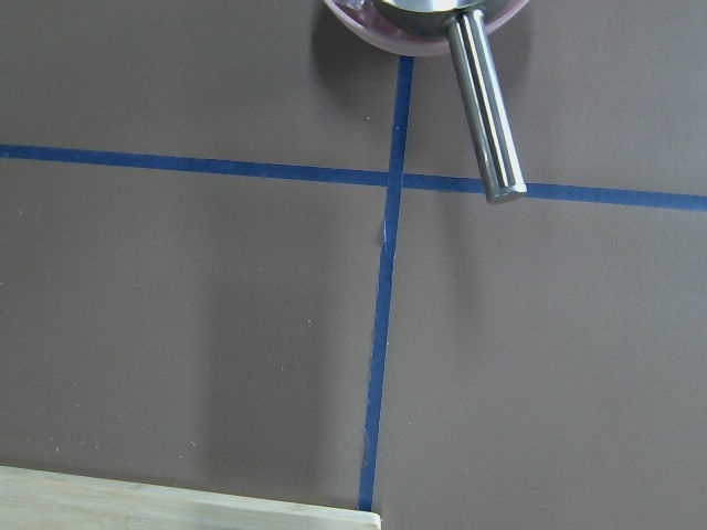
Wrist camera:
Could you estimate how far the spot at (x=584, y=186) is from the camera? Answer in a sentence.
Its depth is about 13.6 inches.
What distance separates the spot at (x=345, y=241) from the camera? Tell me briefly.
Close to 14.2 inches.
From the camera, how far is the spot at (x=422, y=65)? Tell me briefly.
Estimated at 13.9 inches.
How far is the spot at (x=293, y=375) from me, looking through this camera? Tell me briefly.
14.4 inches, roughly.
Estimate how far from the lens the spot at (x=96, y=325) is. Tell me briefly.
Close to 14.8 inches.
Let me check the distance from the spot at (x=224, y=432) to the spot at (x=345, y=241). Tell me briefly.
6.4 inches
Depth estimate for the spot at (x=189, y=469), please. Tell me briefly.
Roughly 14.7 inches from the viewpoint.
